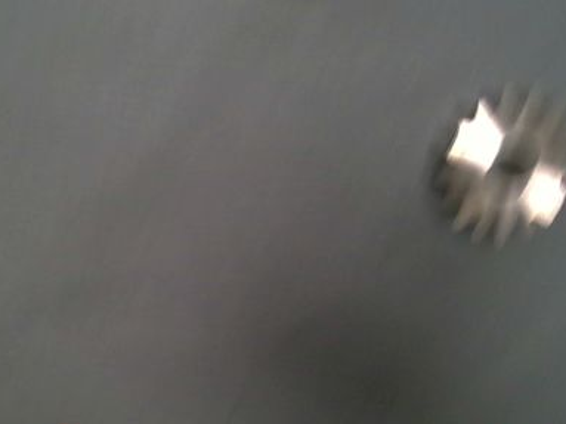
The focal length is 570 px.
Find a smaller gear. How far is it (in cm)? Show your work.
Position in the image: (509, 166)
Opposite edges: (474, 238), (545, 96)
Size in pixels = √((545 − 474)² + (238 − 96)²) = 159 px
Actual size ≈ 6.1 cm
Depth = focal length × actual size ÷ size in pixels = 570 × 6.1 ÷ 159 = 21.9 cm
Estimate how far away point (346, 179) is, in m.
0.240
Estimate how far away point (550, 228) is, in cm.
24.1
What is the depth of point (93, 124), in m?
0.240
